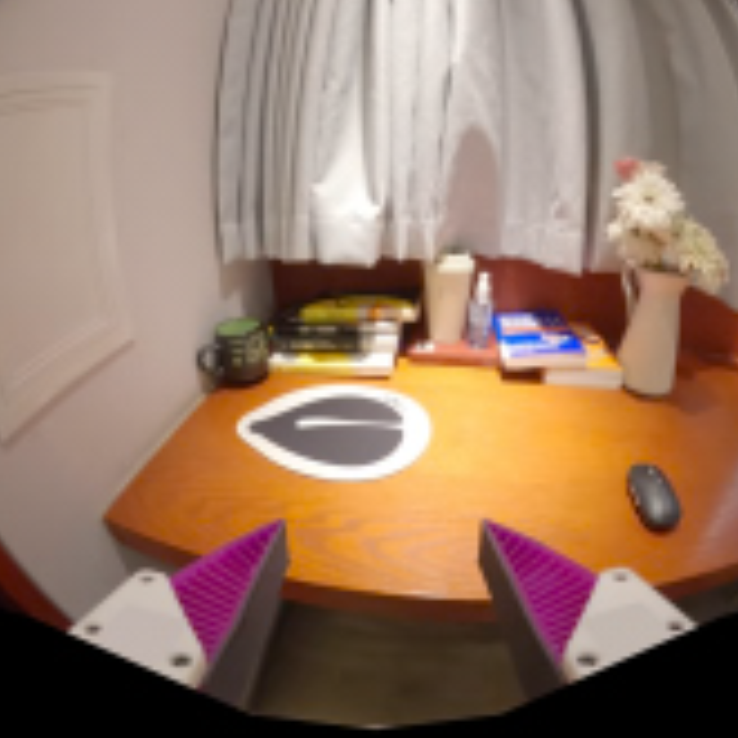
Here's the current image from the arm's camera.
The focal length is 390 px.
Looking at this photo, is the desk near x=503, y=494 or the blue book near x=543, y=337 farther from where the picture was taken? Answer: The blue book
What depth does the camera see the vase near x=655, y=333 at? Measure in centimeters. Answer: 52.5 cm
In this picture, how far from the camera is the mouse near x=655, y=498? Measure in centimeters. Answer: 32.3 cm
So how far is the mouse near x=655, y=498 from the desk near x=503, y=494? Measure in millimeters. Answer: 181 mm
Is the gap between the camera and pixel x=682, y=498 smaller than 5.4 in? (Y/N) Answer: N
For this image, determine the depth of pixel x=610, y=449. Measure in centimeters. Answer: 44.6 cm
